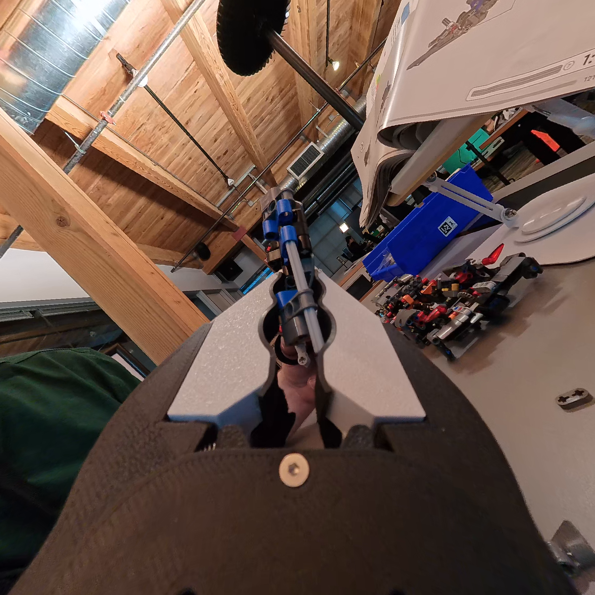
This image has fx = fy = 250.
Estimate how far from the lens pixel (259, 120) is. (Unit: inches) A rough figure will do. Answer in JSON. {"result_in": 158}
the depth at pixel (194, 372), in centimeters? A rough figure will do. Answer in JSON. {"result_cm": 7}
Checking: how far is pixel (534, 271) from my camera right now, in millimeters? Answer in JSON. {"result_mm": 238}
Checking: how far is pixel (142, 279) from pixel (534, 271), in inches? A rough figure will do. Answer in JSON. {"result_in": 38}
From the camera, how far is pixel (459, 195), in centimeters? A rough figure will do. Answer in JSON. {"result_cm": 38}
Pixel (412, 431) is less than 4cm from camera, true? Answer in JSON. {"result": false}
